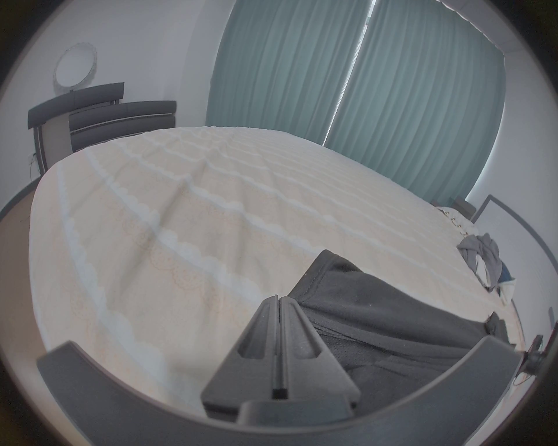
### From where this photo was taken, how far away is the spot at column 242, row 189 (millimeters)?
204

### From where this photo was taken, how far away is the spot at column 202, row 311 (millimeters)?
80

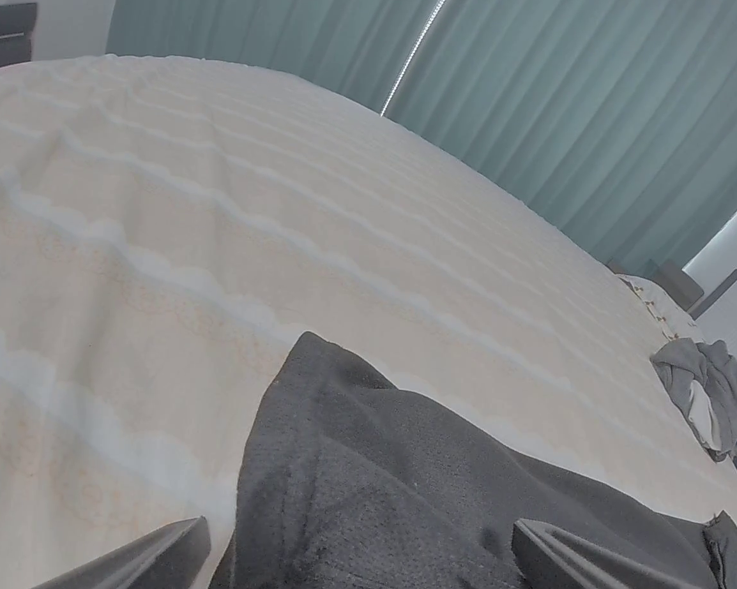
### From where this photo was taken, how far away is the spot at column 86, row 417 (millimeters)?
75

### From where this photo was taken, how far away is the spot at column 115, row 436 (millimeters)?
76

